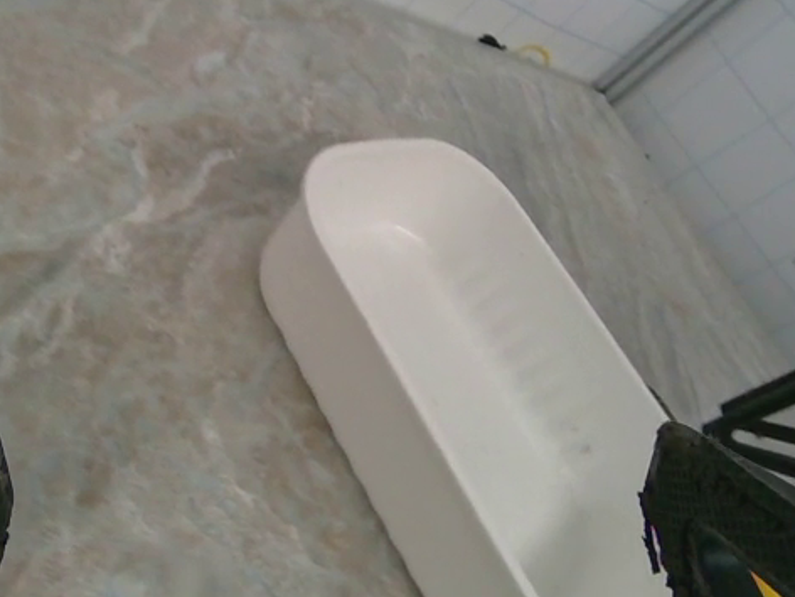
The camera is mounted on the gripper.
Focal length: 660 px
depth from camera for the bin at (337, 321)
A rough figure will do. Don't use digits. Ten inches
